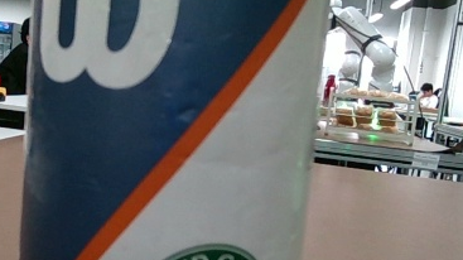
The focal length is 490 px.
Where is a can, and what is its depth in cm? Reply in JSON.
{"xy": [170, 140], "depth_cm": 9.0}
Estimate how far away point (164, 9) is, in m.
0.09
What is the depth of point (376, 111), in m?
1.87
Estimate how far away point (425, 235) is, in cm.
60.2
